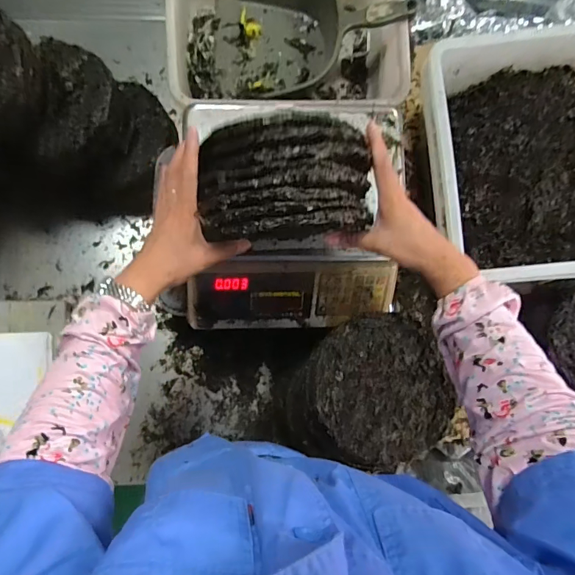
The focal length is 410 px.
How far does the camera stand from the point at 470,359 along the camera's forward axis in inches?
17.13

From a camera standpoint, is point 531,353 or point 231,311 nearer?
point 531,353

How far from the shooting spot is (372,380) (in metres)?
0.561

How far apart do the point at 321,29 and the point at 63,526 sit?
2.944ft

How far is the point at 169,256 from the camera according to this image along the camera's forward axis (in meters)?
0.434

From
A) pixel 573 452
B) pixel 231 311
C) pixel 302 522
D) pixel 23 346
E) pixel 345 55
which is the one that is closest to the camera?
pixel 302 522

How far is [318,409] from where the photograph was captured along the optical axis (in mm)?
540

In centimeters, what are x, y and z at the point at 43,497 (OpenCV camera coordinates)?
(-16.5, 14.3, 24.4)

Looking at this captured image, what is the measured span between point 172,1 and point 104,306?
57.4 cm

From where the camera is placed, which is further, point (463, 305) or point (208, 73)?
point (208, 73)

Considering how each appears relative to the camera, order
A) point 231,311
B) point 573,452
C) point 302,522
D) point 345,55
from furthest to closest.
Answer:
point 345,55, point 231,311, point 573,452, point 302,522

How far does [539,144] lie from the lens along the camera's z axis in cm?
72.8

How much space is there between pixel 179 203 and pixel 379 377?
0.343m

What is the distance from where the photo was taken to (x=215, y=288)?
0.640 metres

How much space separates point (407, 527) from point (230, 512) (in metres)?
0.122

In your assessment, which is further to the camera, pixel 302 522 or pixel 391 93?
pixel 391 93

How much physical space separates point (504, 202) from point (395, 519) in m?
0.563

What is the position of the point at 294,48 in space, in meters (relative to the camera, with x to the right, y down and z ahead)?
(0.003, -0.438, 0.844)

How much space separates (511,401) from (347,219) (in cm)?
23.2

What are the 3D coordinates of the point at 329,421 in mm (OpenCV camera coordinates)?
(53, 183, 538)

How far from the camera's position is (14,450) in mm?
298

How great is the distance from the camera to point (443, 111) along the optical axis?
67.1cm

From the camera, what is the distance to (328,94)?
2.761ft
